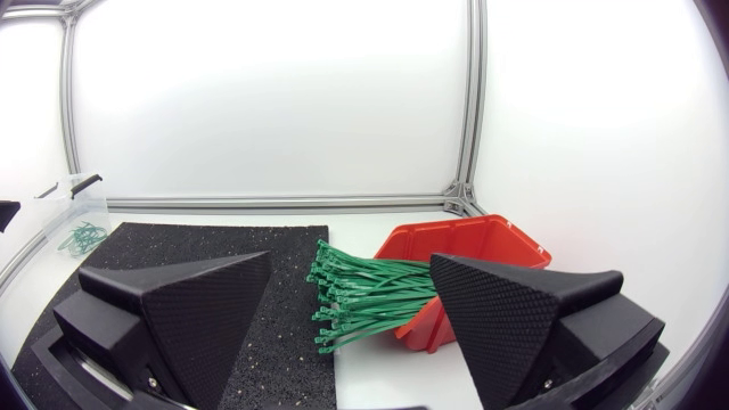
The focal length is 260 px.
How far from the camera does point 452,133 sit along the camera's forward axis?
0.650 m

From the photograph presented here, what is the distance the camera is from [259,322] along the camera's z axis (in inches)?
12.37

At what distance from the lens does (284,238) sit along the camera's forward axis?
520 mm

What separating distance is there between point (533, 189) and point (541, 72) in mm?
231

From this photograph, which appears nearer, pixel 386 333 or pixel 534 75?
pixel 386 333

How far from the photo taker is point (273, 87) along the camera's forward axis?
0.563 m

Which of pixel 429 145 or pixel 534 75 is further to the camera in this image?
pixel 429 145

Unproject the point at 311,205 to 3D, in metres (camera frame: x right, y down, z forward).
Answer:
(-0.107, 0.034, 0.647)

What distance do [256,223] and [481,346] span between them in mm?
601

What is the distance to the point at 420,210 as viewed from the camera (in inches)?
26.84

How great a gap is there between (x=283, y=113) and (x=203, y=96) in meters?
0.222

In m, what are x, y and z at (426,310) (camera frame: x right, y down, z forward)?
(0.074, 0.121, 0.239)

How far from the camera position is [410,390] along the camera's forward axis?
235 millimetres

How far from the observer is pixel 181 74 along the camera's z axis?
1.681 feet

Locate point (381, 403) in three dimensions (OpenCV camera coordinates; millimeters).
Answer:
(31, 240, 220)

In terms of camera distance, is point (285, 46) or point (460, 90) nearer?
point (285, 46)

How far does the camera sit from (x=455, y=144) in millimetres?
661

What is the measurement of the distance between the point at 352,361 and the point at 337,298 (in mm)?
96

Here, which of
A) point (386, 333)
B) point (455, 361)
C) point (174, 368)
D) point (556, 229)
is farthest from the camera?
point (556, 229)

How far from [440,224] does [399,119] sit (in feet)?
1.125

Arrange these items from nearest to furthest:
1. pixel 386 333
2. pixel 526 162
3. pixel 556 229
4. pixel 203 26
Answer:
pixel 386 333 → pixel 556 229 → pixel 526 162 → pixel 203 26

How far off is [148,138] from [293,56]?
479mm

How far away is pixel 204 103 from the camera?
553 mm
